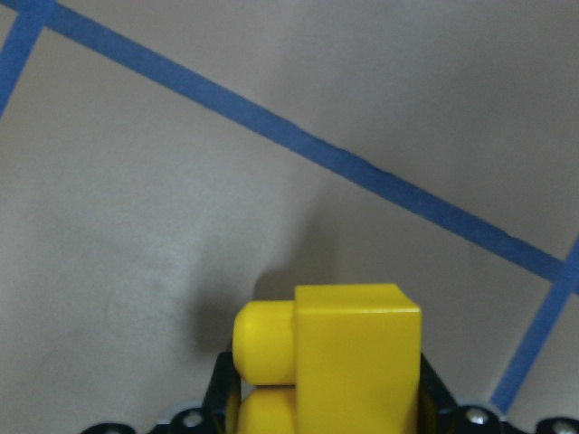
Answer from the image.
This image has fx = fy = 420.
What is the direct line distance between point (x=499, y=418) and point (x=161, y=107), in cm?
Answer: ~16.5 centimetres
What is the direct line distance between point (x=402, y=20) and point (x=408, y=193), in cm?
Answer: ~7.7 centimetres
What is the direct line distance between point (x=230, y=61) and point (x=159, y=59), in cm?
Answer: ~3.0 centimetres
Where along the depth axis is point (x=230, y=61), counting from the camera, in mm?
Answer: ~182 millimetres
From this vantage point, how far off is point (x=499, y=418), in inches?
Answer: ~4.3 inches
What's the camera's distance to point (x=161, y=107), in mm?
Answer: ~180 millimetres
